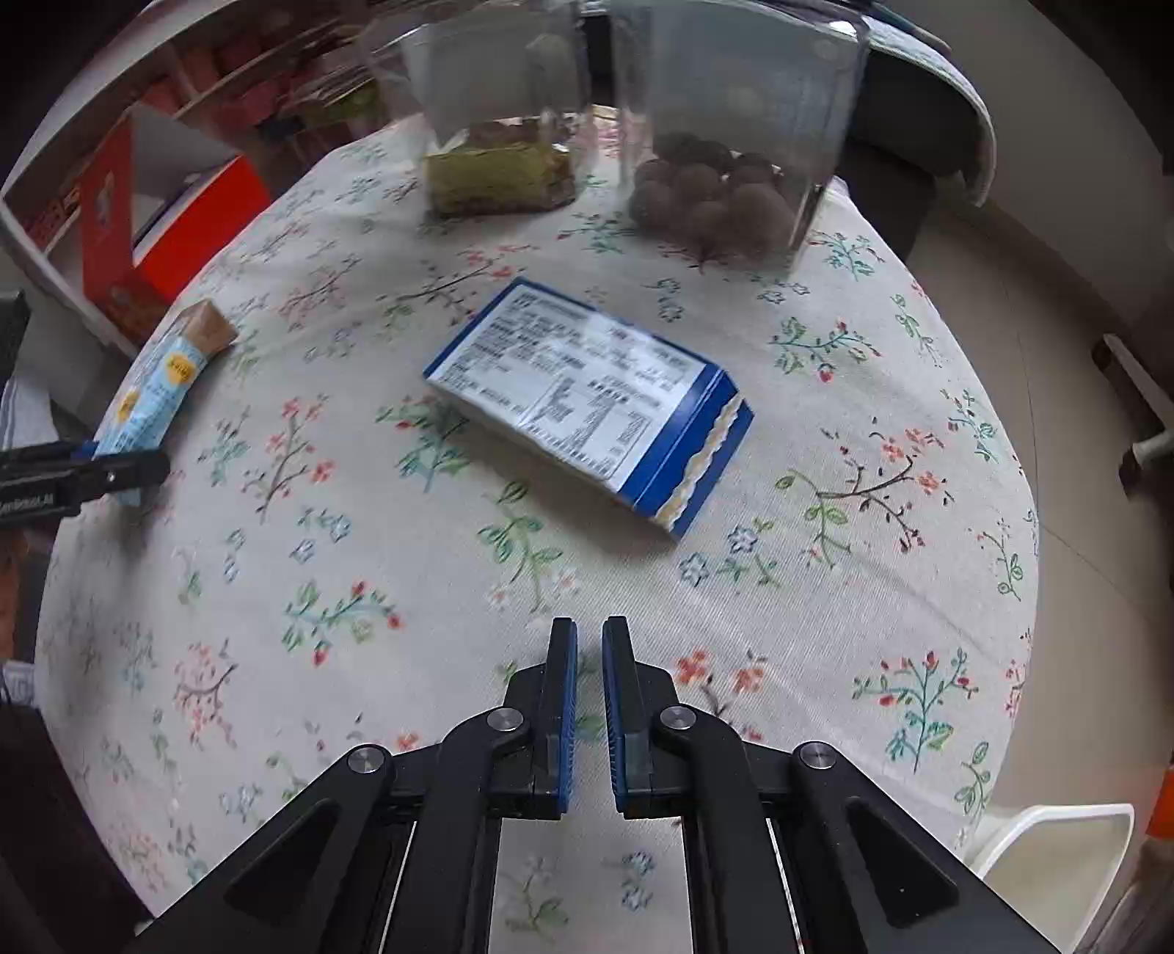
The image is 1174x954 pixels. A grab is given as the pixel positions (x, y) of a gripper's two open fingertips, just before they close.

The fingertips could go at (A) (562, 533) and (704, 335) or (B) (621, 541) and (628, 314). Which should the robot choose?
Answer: A

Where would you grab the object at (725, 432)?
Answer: [[488, 473], [668, 317]]

